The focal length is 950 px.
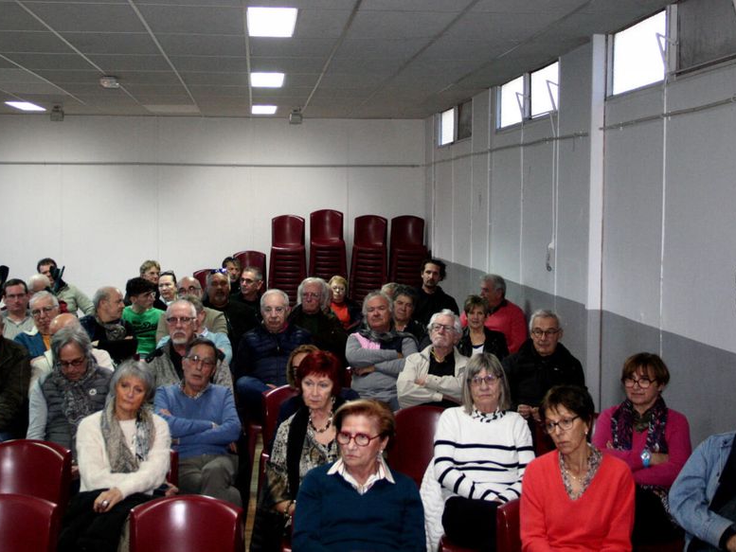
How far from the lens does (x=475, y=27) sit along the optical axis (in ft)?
21.7

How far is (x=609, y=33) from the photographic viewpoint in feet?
22.4

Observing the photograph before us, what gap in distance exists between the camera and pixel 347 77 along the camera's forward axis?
9.26 metres

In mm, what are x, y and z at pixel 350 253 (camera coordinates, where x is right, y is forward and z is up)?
(-253, 14029, 336)

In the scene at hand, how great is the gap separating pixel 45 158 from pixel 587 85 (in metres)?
8.97

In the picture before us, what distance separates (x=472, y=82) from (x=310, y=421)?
19.7ft

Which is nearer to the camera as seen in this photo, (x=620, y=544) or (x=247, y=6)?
(x=620, y=544)

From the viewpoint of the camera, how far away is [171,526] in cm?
355

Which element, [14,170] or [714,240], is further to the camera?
[14,170]

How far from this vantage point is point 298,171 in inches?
551

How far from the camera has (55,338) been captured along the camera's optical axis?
5203 mm

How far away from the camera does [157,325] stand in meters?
7.33

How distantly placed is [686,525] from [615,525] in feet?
1.75

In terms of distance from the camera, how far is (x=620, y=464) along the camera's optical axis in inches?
144

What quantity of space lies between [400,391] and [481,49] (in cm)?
315

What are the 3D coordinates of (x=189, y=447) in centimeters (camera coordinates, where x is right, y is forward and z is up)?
(-95, 507, -92)

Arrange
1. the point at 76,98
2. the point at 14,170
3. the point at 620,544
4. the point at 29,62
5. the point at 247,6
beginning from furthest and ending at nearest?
the point at 14,170 → the point at 76,98 → the point at 29,62 → the point at 247,6 → the point at 620,544

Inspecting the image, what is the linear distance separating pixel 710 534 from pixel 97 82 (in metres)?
7.80

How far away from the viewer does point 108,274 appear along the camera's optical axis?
1373 cm

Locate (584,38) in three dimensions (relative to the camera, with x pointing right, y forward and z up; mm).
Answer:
(1586, 6972, 1740)

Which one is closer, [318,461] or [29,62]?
[318,461]

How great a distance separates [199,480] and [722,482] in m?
2.55

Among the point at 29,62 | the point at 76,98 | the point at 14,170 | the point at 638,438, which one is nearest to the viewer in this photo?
the point at 638,438
